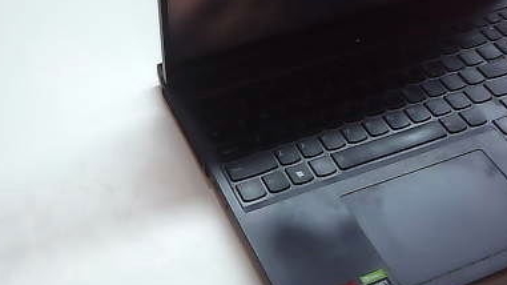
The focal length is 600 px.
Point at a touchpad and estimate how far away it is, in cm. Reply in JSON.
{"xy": [438, 219], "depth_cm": 41.5}
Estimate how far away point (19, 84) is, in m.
0.526
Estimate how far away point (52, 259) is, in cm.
41.6
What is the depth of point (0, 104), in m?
0.511
